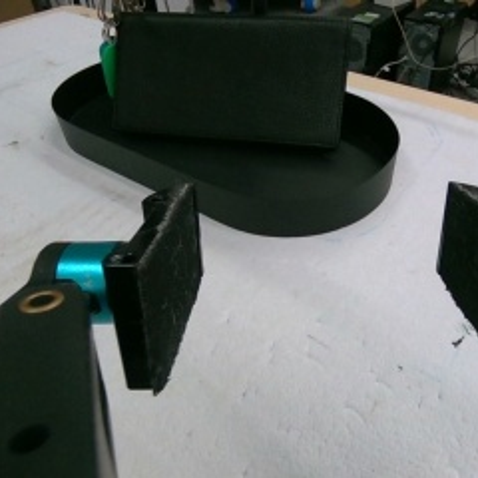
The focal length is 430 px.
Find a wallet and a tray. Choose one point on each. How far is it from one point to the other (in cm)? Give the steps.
Wallet: at (232, 76), depth: about 33.0 cm
Tray: at (281, 180), depth: about 31.3 cm
Offset across the image: about 9.0 cm
Depth offset = 33.0 - 31.3 = 1.7 cm
Straight-line distance = sqrt(offset across the image^2 + depth offset^2) = sqrt(9.0^2 + 1.7^2) = 9.2 cm
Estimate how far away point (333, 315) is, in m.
0.226
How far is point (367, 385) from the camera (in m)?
0.196
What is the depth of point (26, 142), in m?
0.357
